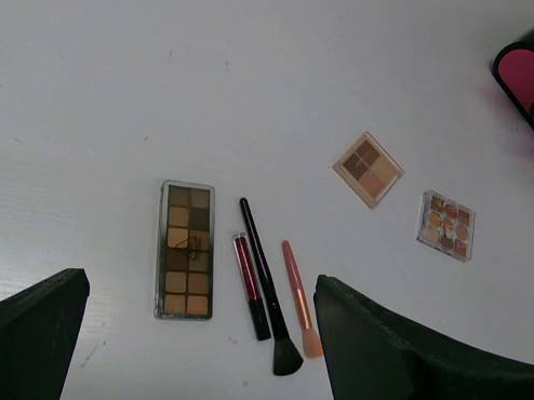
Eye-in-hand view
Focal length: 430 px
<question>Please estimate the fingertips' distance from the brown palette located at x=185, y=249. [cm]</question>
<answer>about 24.8 cm</answer>
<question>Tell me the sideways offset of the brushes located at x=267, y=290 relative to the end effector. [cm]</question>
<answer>5.5 cm to the right</answer>
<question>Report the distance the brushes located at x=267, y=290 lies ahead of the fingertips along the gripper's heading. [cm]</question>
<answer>about 13.7 cm</answer>
